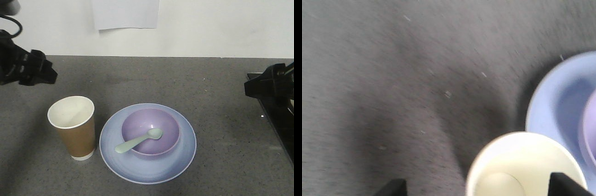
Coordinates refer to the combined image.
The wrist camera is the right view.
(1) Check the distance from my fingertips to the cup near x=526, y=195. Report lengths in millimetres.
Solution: 208 mm
